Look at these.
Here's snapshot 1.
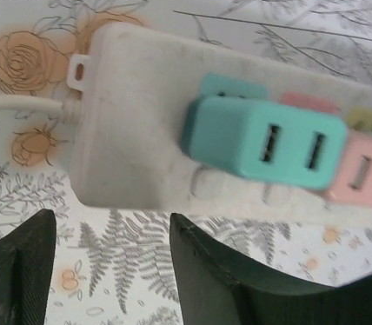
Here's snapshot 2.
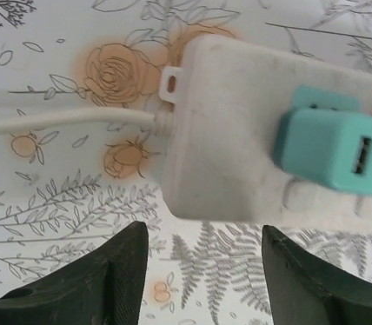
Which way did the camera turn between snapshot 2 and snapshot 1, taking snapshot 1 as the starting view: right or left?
left
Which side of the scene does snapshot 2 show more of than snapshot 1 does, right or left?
left
